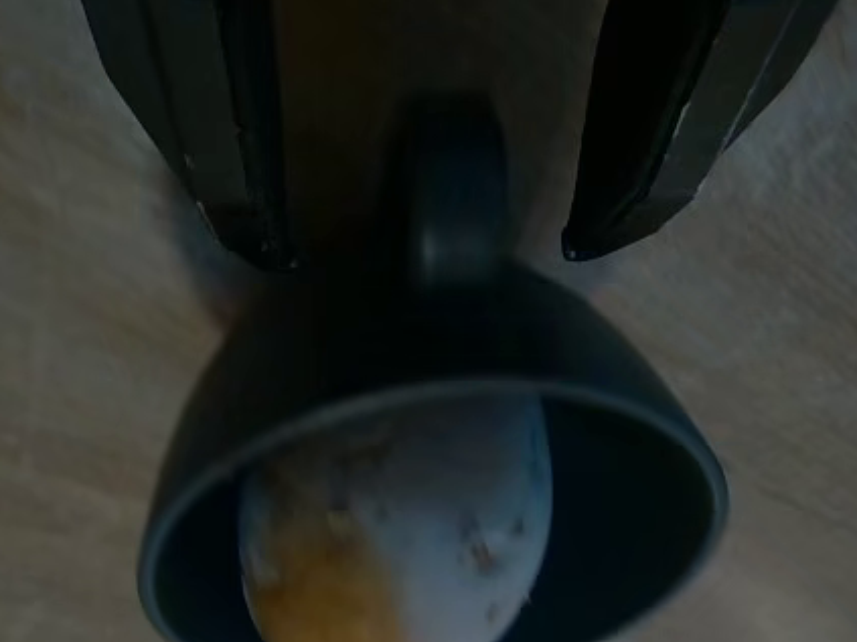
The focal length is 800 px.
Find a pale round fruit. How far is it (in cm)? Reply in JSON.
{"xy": [392, 529], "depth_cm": 12.7}
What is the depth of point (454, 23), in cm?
11.8
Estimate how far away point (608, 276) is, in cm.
15.9
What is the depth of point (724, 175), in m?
0.143
